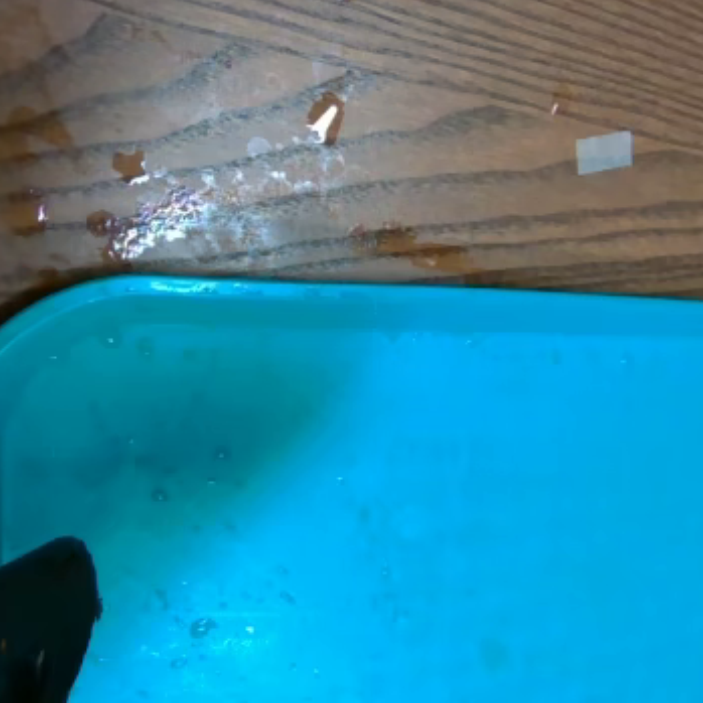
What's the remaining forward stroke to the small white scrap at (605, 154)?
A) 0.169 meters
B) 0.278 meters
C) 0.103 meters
A
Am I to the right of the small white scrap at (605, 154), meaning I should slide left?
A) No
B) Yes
A
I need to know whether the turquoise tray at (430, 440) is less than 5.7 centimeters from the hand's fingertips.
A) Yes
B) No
B
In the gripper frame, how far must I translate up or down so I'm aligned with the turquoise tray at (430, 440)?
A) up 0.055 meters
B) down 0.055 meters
B
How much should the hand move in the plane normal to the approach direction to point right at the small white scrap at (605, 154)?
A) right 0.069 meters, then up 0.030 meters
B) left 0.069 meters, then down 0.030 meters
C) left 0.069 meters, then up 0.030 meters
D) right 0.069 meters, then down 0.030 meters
A
